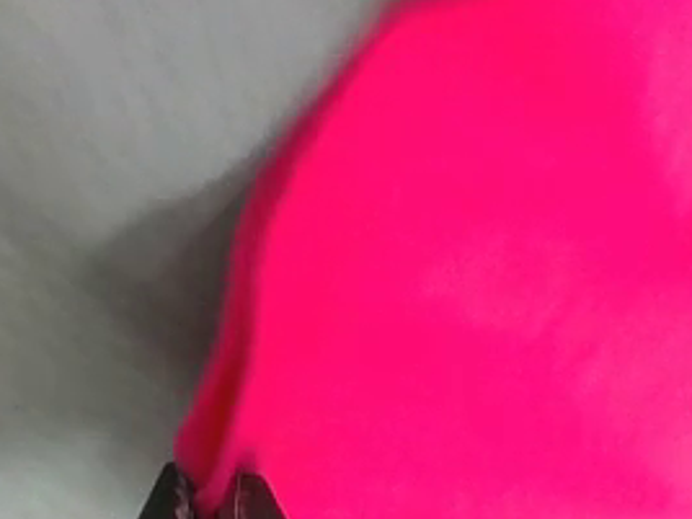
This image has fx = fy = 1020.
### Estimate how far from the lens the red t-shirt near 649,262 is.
About 0.189 m from the camera.

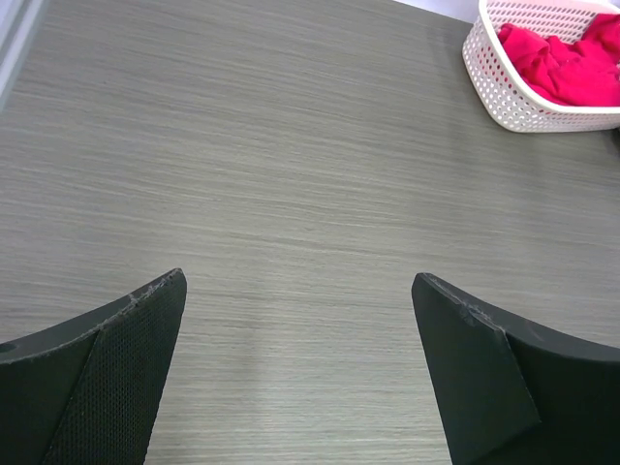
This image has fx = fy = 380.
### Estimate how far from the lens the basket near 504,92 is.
About 0.543 m from the camera.

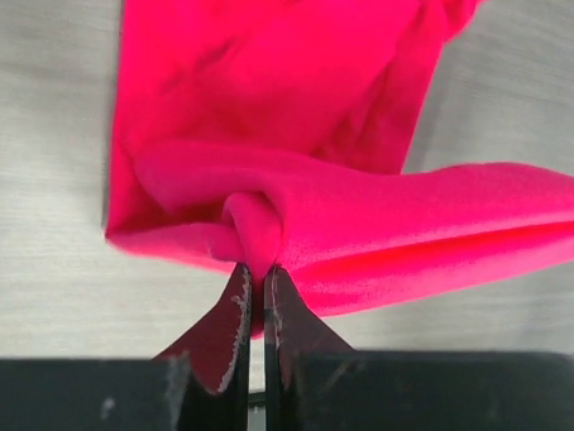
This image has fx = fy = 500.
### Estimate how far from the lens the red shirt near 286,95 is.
About 0.319 m from the camera.

